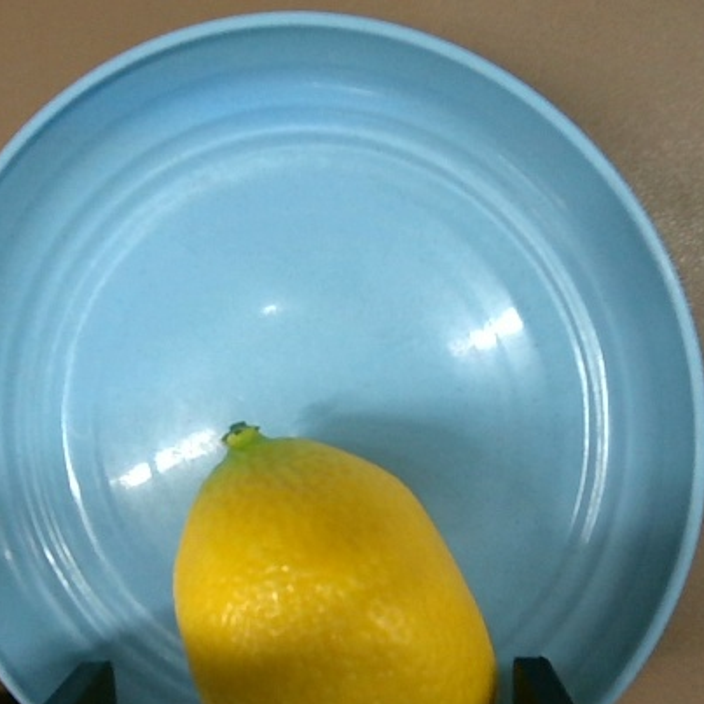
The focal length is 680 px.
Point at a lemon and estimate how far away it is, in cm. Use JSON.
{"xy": [334, 636], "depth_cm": 12.2}
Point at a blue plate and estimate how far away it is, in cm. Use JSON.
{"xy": [304, 226], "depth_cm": 17.5}
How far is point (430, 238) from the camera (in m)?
0.168
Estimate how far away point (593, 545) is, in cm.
16.1
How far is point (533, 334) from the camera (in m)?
0.164
